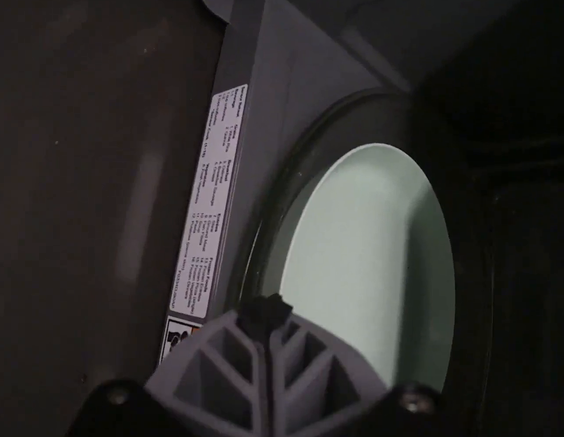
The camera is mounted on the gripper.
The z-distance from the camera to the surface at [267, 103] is 21.4 centimetres.
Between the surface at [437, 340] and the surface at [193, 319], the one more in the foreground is the surface at [193, 319].
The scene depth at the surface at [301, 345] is 9.3 centimetres.
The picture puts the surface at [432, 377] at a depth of 29.2 centimetres.
